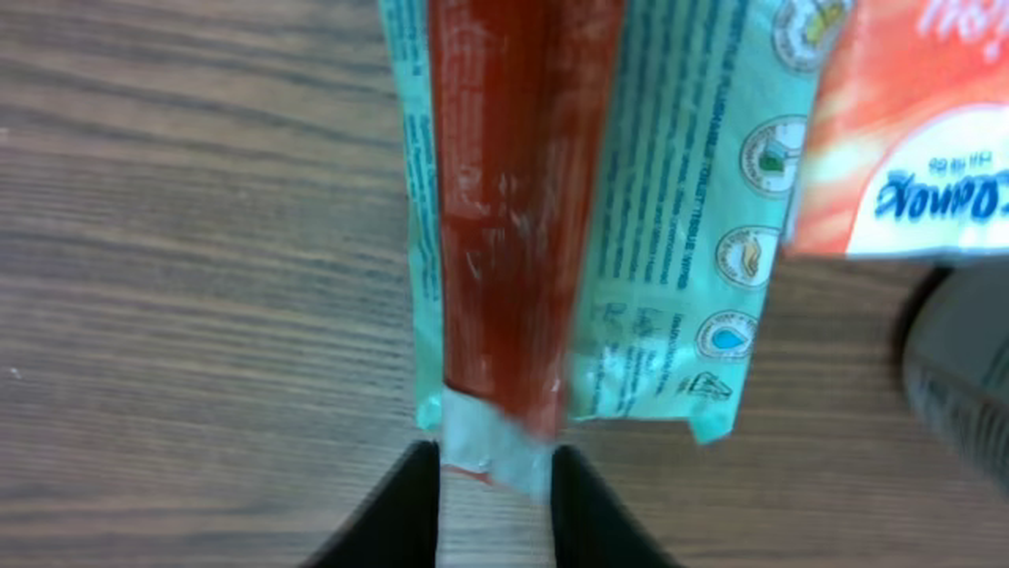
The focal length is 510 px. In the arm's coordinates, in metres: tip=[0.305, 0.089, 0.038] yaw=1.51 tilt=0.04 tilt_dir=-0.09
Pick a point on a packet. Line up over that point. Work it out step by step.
Packet: at (905, 163)
Going straight down, the gripper lands at: (499, 445)
Offset right in the image ≈ 0.070 m
Offset up in the image ≈ 0.052 m
Image right, in the arm's axes = (cos(yaw), sin(yaw)) = (cos(1.51), sin(1.51)) = (0.061, 0.998)
Image up, in the arm's axes = (-sin(yaw), cos(yaw)) = (-0.998, 0.061)
Move = offset right · image right + offset up · image up = 0.070 · (0.061, 0.998) + 0.052 · (-0.998, 0.061) = (-0.048, 0.073) m
New position = tip + move = (0.305, 0.089) + (-0.048, 0.073) = (0.257, 0.162) m
Distance to move = √((-0.048)² + 0.073²) = 0.087 m
Lined up before the move (within 0.02 m)? 0.087 ≥ 0.02, so no
